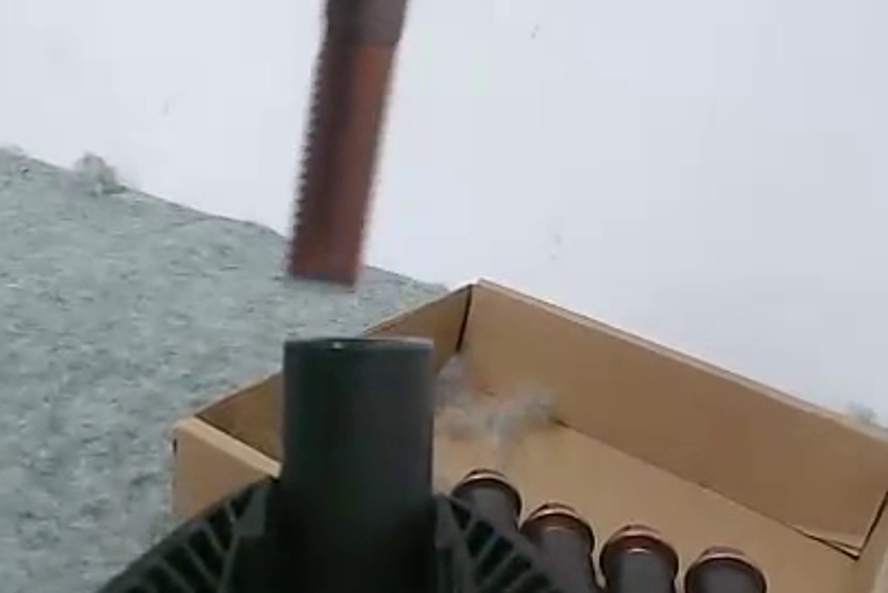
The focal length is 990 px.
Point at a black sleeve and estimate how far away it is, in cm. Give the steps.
Location: (358, 441)
Endpoints: (278, 491), (432, 491)
Size in pixels = 432 - 278 = 154 px
Real size ≈ 2.0 cm
Depth = focal length · real size / size in pixels = 990 · 2.0 / 154 = 12.9 cm
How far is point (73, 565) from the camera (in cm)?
25.7
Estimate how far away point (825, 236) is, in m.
0.442
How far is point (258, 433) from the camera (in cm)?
30.5
